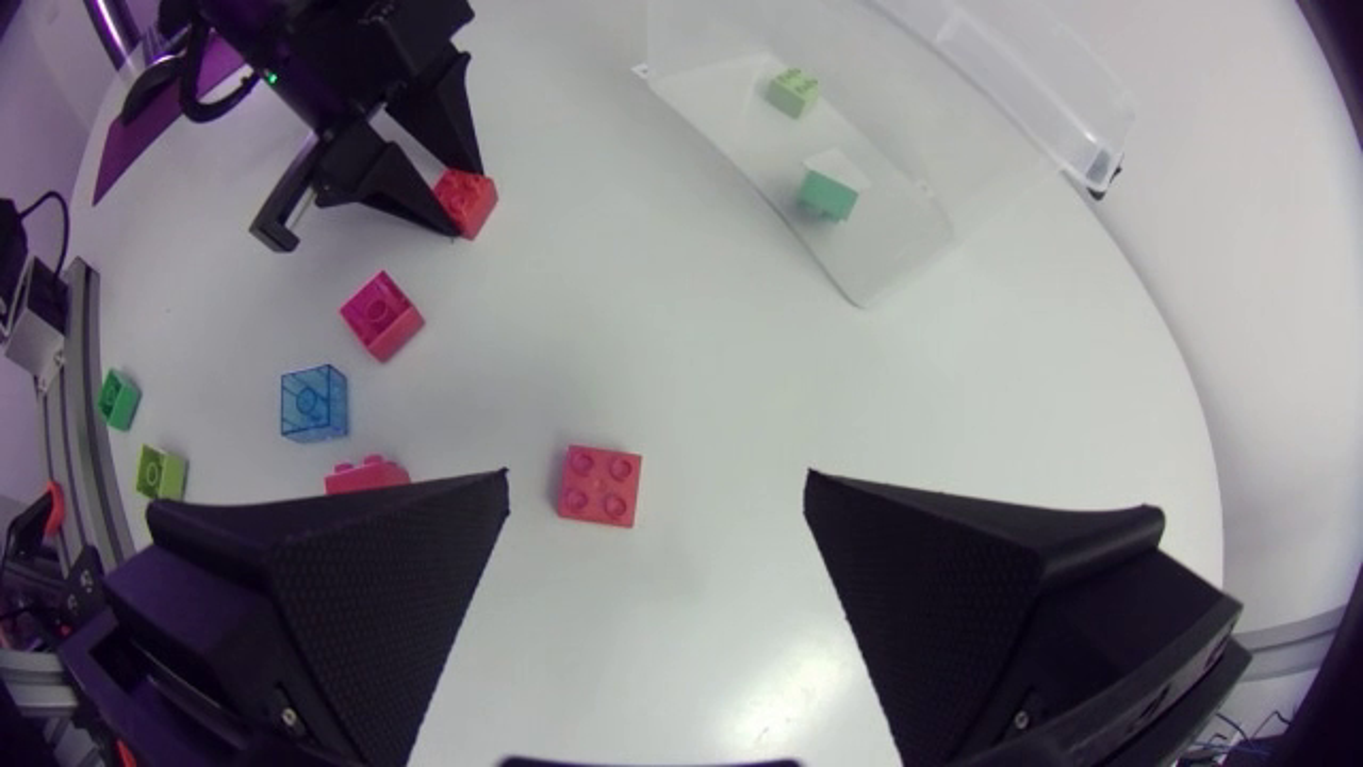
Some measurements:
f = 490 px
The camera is 22.2 centimeters above the tabletop.
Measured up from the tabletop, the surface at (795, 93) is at 2.0 centimeters.
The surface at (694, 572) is 0.0 centimeters above the tabletop.
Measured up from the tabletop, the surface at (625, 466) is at 1.9 centimeters.
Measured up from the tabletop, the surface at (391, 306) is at 1.7 centimeters.
